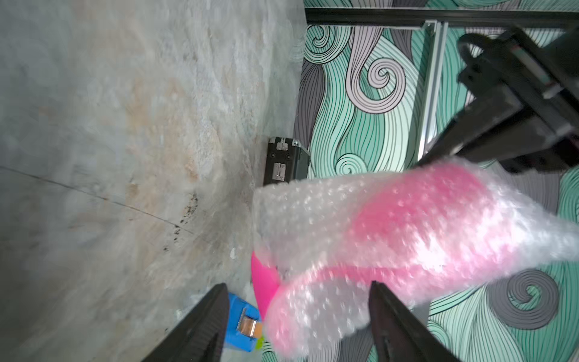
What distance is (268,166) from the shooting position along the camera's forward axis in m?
0.41

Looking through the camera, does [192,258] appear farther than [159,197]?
Yes

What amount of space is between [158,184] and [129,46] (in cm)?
8.9

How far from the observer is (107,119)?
0.395 ft

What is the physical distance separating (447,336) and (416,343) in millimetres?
756

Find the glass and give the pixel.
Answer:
(263, 281)

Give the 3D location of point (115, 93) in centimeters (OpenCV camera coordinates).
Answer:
(-10.8, -4.9, 12.3)

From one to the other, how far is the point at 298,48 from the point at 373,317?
2.003 feet

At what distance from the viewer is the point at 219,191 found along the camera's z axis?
25.7 centimetres

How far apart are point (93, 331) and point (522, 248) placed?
0.28m

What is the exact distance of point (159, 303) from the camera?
0.609 ft

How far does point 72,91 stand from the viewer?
103 millimetres

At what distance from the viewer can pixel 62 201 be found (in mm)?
106

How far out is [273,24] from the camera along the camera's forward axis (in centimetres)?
35.5

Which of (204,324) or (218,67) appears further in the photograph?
(218,67)

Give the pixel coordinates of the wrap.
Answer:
[313,213]

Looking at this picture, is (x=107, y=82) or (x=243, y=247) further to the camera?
(x=243, y=247)

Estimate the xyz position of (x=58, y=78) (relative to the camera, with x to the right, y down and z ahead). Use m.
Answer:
(-0.113, -0.045, 0.098)

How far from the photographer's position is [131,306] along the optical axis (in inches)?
6.17
